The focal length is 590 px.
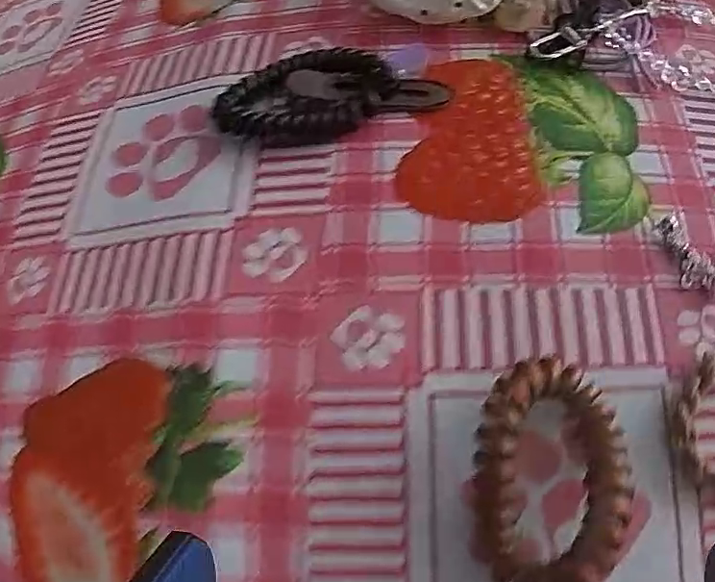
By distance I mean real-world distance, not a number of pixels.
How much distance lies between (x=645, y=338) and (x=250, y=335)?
0.112m

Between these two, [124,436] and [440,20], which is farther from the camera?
[440,20]

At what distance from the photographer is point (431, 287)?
0.551 feet

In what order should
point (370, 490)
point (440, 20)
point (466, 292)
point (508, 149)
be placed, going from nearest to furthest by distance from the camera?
point (370, 490) < point (466, 292) < point (508, 149) < point (440, 20)

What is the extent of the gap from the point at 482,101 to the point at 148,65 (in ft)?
0.476

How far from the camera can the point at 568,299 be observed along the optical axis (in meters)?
0.160

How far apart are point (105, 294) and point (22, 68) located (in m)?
0.171

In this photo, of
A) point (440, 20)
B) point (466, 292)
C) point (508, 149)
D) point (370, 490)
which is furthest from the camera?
point (440, 20)

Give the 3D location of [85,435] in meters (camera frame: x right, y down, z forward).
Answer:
(-0.085, 0.041, 0.164)

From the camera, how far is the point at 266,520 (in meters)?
0.145

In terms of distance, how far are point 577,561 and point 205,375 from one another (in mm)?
111

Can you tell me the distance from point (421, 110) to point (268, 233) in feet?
0.223

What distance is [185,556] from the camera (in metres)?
0.101

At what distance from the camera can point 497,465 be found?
0.131m

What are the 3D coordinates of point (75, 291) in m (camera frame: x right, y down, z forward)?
(-0.097, -0.002, 0.188)

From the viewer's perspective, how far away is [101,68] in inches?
9.62

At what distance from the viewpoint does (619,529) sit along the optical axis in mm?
113

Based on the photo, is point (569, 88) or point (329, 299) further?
point (569, 88)

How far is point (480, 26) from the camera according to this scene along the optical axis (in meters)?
0.217

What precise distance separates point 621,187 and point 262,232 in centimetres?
11.4

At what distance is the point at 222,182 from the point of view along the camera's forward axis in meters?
0.197

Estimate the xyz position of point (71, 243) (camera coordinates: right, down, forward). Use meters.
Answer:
(-0.104, -0.019, 0.198)

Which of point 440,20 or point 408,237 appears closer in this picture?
point 408,237
